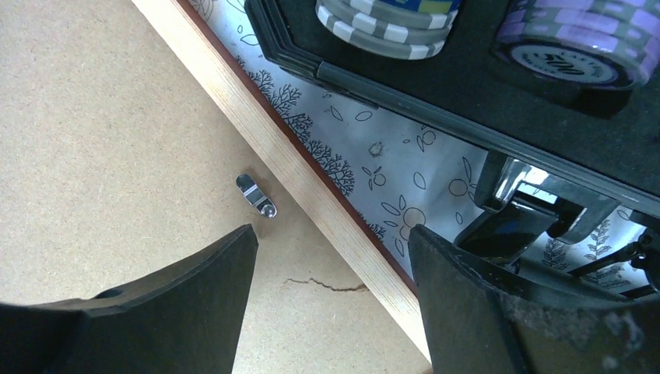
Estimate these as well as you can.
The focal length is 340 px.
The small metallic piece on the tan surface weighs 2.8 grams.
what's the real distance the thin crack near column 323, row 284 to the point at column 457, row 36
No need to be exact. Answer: 5 inches
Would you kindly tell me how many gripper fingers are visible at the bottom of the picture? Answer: There are two gripper fingers visible.
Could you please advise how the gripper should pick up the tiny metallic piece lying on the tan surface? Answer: Gently, by its long sides.
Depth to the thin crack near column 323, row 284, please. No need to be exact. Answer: 6 inches
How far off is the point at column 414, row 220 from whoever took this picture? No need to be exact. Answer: 6 inches
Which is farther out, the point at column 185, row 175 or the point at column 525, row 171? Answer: the point at column 185, row 175
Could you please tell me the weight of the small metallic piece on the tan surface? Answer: The small metallic piece weighs 2.8 grams.
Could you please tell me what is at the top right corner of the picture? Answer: It is a stack of purple and white poker-style chips.
